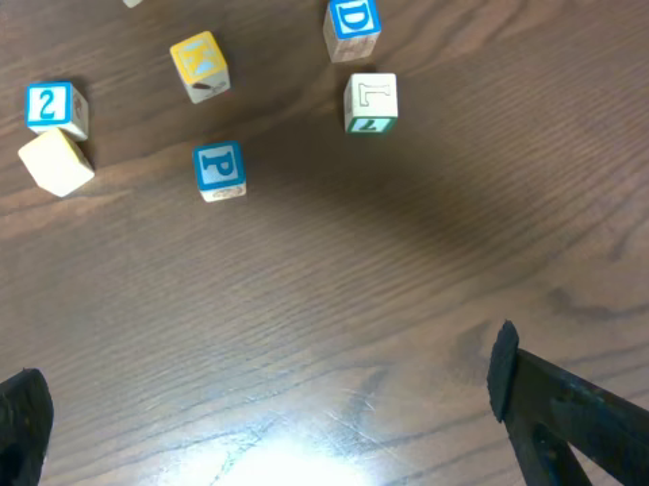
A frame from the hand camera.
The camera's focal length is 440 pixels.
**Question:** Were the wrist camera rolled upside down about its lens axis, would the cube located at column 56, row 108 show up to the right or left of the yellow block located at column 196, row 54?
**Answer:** Right.

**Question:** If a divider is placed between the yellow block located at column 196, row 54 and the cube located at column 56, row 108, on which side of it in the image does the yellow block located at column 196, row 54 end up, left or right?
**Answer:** Right.

